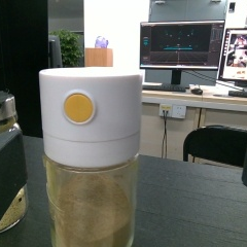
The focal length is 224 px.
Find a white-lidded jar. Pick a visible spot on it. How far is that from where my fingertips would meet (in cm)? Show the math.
Where the fingertips would meet: at (131, 135), depth: about 11.2 cm
White-lidded jar: at (90, 154), depth: about 11.3 cm
Forward = object depth - fingertip depth = 11.3 - 11.2 = 0.1 cm
Right of the fingertips: about -2.1 cm
Down from the fingertips: about 1.0 cm
Straight-line distance = sqrt(forward^2 + right^2 + down^2) = sqrt(0.1^2 + (-2.1)^2 + 1.0^2) = 2.3 cm
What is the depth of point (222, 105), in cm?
135.2
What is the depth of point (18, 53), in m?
1.364
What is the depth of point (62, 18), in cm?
487.1
